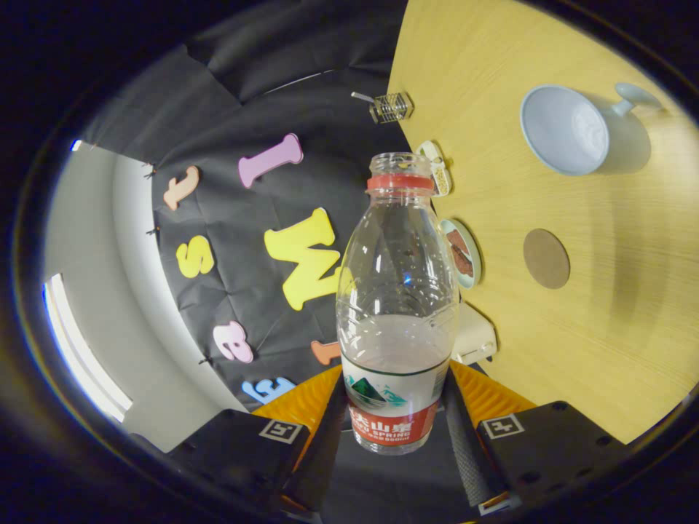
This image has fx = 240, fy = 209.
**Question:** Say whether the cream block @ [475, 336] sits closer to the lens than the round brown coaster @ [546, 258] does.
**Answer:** No.

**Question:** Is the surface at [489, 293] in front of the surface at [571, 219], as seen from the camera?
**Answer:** No.

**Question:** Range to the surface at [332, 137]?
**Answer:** 31.0 in.

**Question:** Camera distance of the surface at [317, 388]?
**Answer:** 4.3 in.

